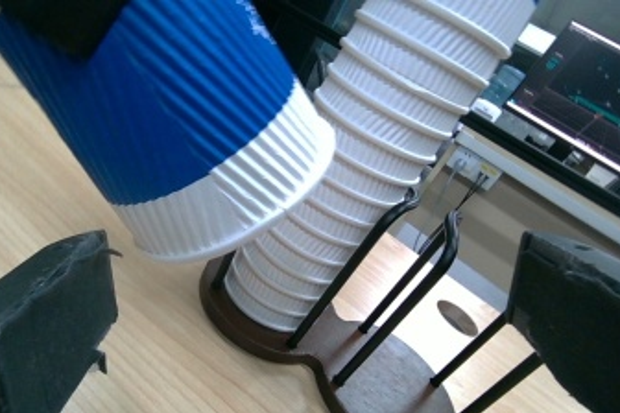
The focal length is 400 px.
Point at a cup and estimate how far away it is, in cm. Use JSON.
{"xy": [165, 118], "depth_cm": 8.5}
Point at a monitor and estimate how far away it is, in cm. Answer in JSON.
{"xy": [596, 83], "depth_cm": 147.1}
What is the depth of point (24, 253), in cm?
24.0
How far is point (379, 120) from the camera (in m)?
0.198
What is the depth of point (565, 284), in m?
0.079
